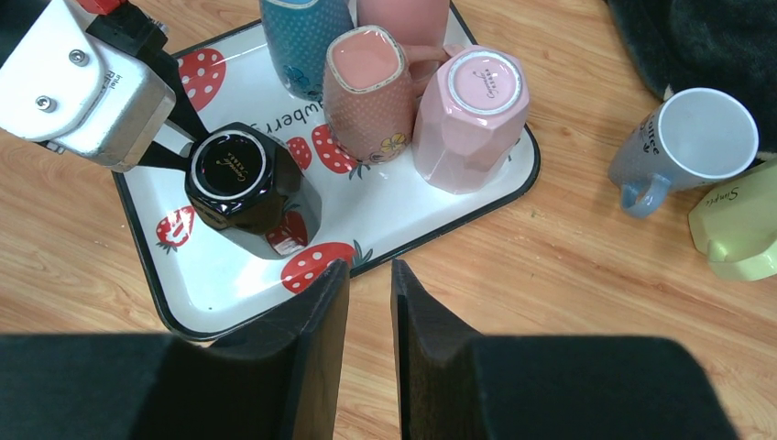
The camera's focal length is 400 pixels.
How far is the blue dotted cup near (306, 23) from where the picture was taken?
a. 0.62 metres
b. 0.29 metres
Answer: b
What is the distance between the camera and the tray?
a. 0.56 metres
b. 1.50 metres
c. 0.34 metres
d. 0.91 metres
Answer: c
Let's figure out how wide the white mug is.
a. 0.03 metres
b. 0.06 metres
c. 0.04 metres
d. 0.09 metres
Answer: b
